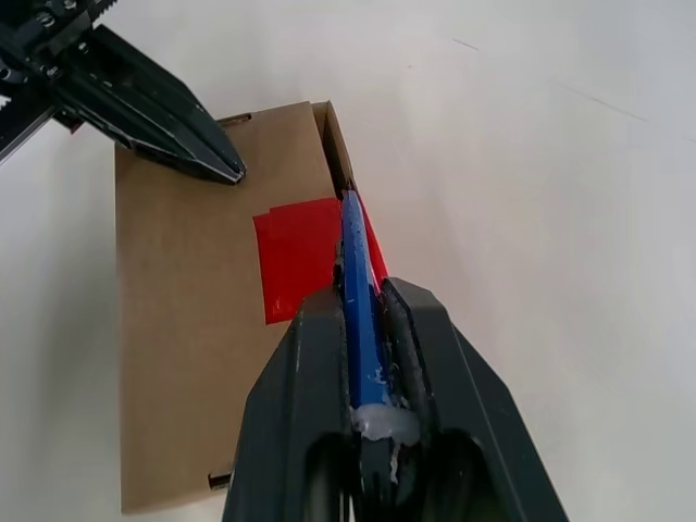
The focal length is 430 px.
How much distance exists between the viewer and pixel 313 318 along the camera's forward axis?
7.1 cm

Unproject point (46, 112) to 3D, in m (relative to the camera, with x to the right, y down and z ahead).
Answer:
(-0.113, -0.057, 0.162)

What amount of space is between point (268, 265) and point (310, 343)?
10.0 centimetres

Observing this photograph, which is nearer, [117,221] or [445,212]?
[117,221]

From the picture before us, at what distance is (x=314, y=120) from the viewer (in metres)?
0.195

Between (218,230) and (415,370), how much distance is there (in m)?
0.126

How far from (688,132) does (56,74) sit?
1.151ft

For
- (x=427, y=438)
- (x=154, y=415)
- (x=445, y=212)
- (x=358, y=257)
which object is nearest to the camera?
(x=427, y=438)

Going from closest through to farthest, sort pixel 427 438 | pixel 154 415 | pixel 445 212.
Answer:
pixel 427 438 < pixel 154 415 < pixel 445 212

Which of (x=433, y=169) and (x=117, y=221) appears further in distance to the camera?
(x=433, y=169)

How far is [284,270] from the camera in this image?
0.530 ft

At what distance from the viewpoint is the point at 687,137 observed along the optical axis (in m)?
0.273

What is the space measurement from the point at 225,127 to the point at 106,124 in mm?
50

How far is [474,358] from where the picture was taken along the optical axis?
0.217 feet

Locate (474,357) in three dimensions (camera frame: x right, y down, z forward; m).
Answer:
(0.021, 0.015, 0.066)

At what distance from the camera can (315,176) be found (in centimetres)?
18.0

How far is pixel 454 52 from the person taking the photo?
0.992 feet

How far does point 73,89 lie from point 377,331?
0.485 feet

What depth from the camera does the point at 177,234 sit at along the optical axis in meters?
0.171

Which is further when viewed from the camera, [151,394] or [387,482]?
[151,394]

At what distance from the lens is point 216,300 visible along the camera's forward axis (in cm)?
15.9

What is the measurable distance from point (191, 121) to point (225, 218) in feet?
0.128

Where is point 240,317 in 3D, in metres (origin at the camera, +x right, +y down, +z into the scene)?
(-0.037, 0.021, 0.155)
